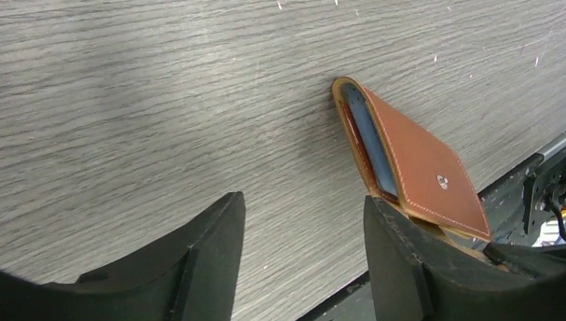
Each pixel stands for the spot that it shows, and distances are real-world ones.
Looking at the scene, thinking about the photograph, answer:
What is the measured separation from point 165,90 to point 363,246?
0.16 meters

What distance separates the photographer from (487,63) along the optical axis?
11.68 inches

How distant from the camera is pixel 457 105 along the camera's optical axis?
286mm

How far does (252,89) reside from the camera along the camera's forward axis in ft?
0.60

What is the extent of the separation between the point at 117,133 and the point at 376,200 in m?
0.10

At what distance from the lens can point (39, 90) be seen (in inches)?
5.37

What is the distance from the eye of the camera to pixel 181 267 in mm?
81

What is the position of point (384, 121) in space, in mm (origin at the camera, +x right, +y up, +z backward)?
(50, 19, -196)

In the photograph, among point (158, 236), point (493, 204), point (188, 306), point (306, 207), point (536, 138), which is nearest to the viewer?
point (188, 306)

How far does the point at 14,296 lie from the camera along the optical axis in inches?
1.58

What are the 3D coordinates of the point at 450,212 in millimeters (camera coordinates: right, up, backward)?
(85, -26, -198)

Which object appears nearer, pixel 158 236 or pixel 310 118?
pixel 158 236

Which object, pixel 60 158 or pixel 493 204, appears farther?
pixel 493 204

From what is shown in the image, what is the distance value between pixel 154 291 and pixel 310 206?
16.2cm

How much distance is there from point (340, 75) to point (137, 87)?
10.5cm

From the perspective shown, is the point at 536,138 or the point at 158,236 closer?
the point at 158,236

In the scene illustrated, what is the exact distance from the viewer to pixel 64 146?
5.72 inches

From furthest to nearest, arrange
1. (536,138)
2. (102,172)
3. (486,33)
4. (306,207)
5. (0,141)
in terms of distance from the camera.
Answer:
(536,138) → (486,33) → (306,207) → (102,172) → (0,141)

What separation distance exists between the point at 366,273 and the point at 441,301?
222 mm

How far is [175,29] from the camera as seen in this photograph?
15.6cm

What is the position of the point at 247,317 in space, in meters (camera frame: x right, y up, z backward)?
(-0.018, -0.083, -0.217)

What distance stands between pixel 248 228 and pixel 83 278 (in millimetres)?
132

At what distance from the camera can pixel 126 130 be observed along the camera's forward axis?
15.6cm
